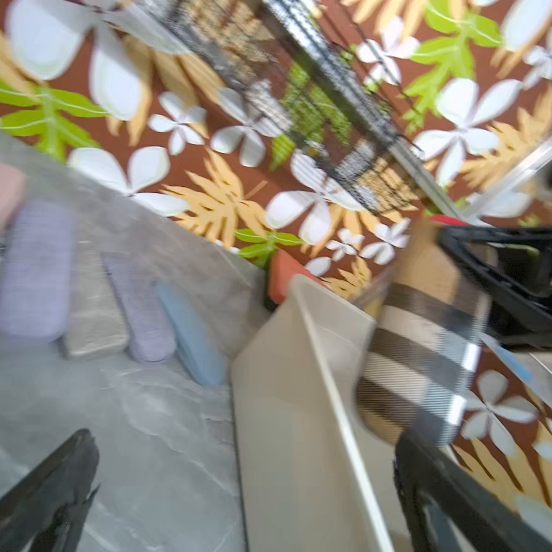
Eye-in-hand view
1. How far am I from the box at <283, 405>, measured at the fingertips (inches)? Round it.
11
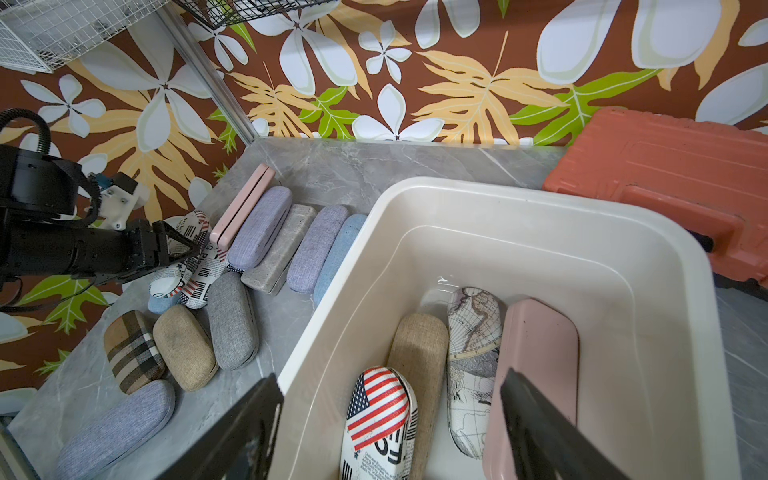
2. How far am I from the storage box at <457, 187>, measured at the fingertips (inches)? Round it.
7
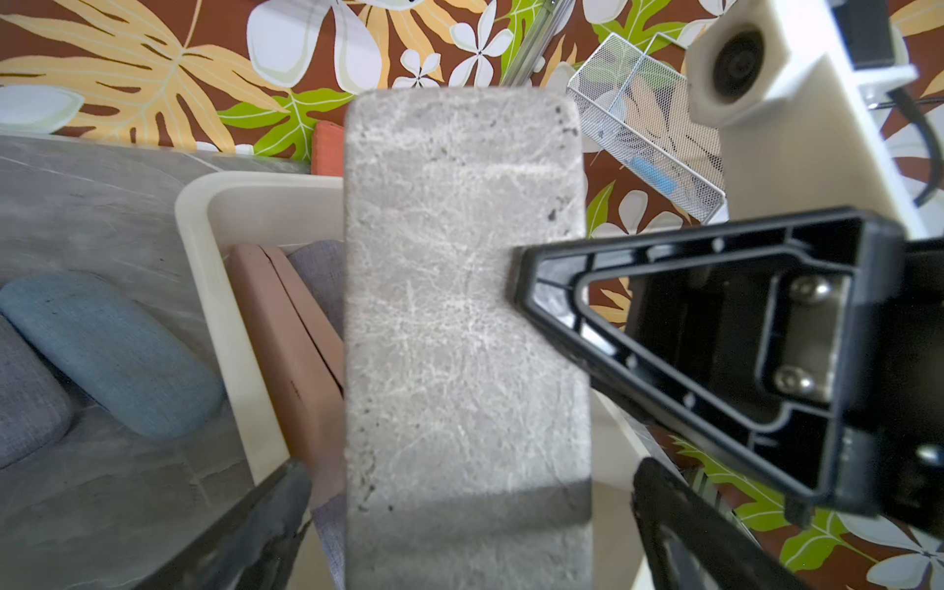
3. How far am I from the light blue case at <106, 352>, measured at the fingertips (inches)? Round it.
12
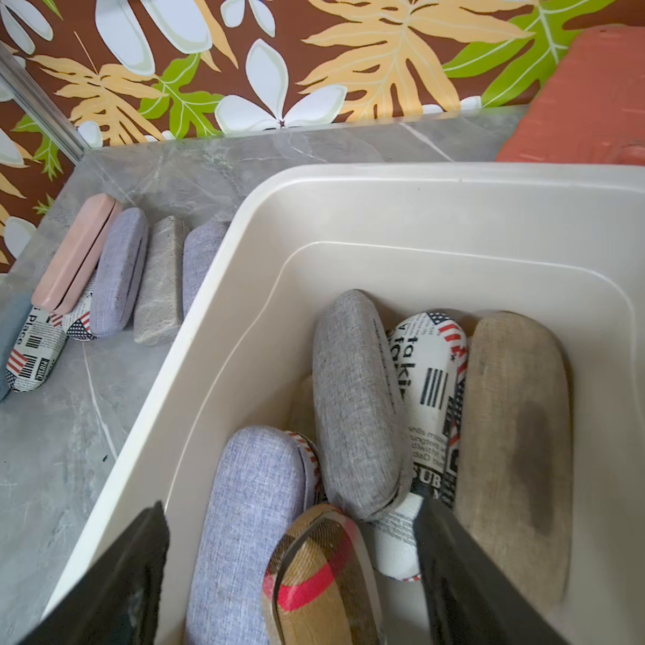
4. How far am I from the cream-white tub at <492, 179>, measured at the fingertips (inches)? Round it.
7
